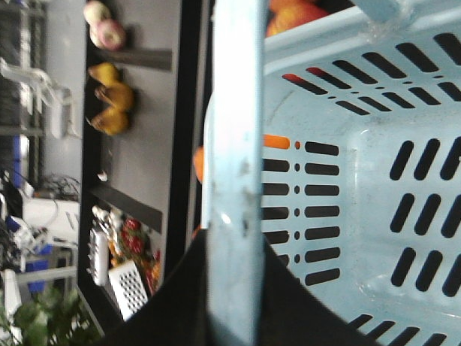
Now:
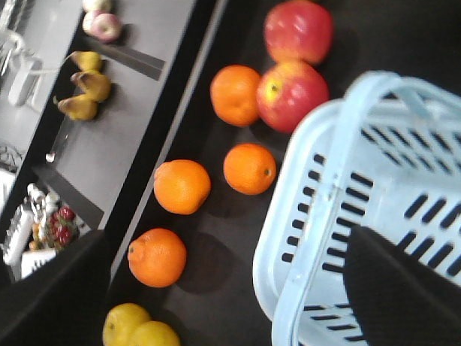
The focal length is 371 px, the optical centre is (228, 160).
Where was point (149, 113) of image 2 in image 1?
[171, 106]
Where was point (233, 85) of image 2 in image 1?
hidden
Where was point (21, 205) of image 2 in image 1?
[92, 228]
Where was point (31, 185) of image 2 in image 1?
[94, 207]
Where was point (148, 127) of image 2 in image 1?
[175, 120]
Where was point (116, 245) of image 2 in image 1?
[182, 240]
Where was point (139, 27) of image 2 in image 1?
[140, 24]
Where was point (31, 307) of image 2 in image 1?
on the gripper
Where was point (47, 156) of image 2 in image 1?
[99, 176]
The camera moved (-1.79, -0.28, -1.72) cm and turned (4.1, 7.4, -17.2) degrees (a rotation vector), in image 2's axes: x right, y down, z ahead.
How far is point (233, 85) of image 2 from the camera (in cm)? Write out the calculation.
Match in image 1: hidden, so can't triangulate
Depth by eye: about 54.9 cm
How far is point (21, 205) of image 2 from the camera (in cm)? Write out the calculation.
Match in image 1: (92, 228)
Lens distortion: small
Corrected for the turn = (92, 228) rotated by (-4.1, -7.4, 17.2) degrees = (14, 206)
Parallax in x = 14 - 21 = -7 px, too small to triangulate
Depth by eye: about 120.1 cm
